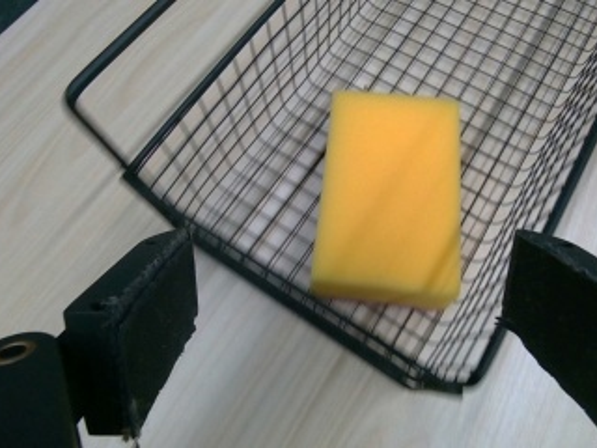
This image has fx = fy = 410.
Ignore everything else; how wide is the sponge at pixel <392, 196>? In millimetres, please. Reply in plain English. -> Roughly 68 millimeters.
Estimate the actual length of the sponge at pixel <392, 196>. In millimetres, please. Reply in plain English. -> Looks like 112 millimeters.
